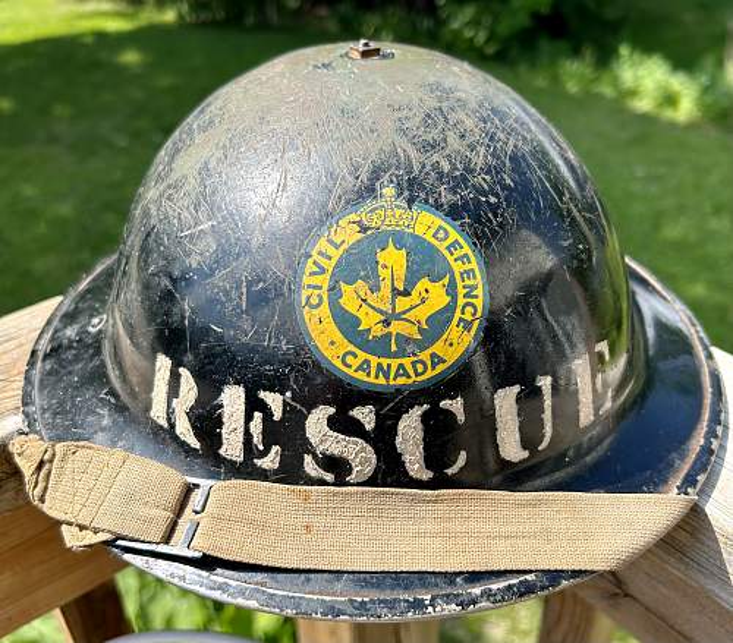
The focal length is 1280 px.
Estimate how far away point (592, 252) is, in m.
0.54
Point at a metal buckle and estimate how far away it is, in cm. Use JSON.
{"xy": [188, 530], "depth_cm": 50.7}
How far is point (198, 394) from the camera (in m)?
0.53
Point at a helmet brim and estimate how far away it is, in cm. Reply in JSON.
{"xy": [628, 457], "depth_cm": 54.8}
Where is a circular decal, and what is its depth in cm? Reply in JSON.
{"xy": [392, 295], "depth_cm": 49.6}
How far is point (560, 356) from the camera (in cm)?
52.5
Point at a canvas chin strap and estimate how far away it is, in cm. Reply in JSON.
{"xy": [333, 519], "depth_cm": 50.7}
